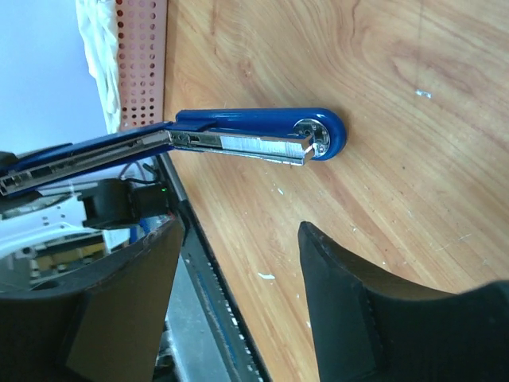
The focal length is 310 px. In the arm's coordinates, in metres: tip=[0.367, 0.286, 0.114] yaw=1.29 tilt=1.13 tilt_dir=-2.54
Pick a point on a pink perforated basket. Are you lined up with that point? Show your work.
Pink perforated basket: pixel (140, 17)
Where the gripper would land, going straight down: (372, 198)
Gap right in the image ≈ -0.388 m
Gap up in the image ≈ 0.184 m
Image right, in the arm's axes = (cos(yaw), sin(yaw)) = (cos(1.29), sin(1.29)) = (0.277, 0.961)
Image up, in the arm's axes = (-sin(yaw), cos(yaw)) = (-0.961, 0.277)
Move = gap right × image right + gap up × image up = -0.388 × (0.277, 0.961) + 0.184 × (-0.961, 0.277) = (-0.284, -0.322) m
Target = tip + move = (0.367, 0.286) + (-0.284, -0.322) = (0.083, -0.036) m
Length of the move = √((-0.284)² + (-0.322)²) = 0.429 m
Lined up (within 0.02 m)? 0.429 ≥ 0.02, so no
